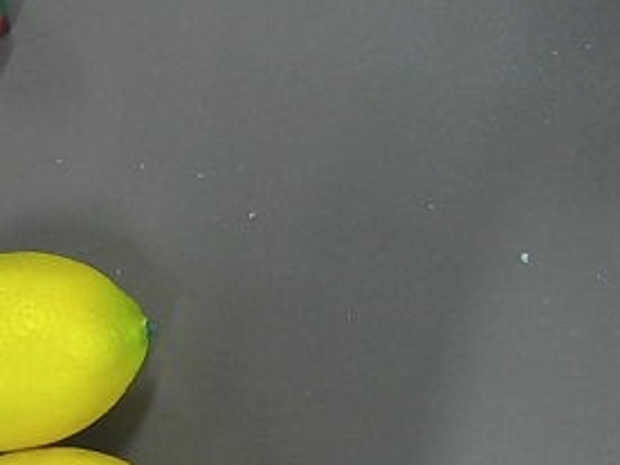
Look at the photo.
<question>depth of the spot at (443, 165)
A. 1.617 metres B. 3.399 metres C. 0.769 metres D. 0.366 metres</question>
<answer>D</answer>
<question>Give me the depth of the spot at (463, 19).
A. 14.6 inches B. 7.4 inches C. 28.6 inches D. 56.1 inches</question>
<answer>A</answer>
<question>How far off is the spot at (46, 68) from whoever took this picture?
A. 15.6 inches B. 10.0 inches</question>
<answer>A</answer>
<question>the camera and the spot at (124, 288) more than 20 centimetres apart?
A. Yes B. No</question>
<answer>A</answer>
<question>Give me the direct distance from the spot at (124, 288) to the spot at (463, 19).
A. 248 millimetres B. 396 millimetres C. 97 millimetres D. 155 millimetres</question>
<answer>D</answer>
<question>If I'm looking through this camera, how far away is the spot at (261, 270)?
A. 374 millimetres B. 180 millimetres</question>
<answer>A</answer>
